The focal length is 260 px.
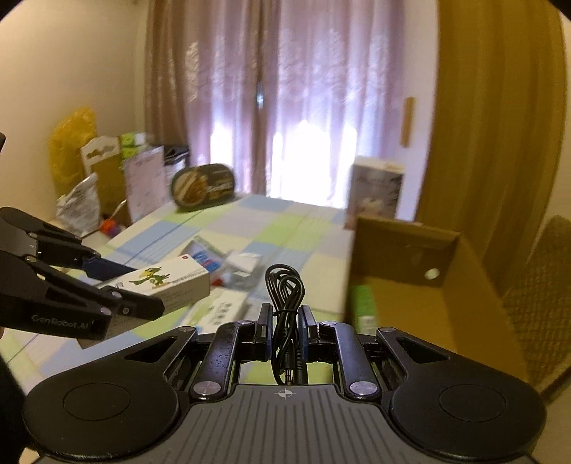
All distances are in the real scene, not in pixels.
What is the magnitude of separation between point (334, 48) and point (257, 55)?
461mm

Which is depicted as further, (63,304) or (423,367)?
(63,304)

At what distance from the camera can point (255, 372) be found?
0.330 meters

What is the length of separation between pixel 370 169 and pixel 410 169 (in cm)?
36.3

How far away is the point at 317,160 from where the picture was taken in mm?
1553

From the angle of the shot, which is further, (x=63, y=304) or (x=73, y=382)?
(x=63, y=304)

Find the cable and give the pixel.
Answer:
(286, 293)

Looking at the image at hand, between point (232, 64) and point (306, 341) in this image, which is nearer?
point (306, 341)

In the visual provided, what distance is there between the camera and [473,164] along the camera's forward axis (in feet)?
2.013

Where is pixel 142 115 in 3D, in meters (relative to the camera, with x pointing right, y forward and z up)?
(-1.110, 1.720, 1.046)

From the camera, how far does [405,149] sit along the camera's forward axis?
981mm

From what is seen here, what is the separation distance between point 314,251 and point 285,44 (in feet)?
4.483

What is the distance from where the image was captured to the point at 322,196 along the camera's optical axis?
165.4 cm

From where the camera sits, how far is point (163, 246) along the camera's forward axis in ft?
1.934

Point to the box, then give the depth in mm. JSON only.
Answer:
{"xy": [403, 250], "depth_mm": 467}

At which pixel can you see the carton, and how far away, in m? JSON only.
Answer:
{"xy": [168, 284], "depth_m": 0.196}

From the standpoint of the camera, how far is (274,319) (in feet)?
0.466

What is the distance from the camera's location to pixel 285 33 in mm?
1209

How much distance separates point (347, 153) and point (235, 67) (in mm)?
880

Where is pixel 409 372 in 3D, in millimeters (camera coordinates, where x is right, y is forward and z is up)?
(33, 60, -33)
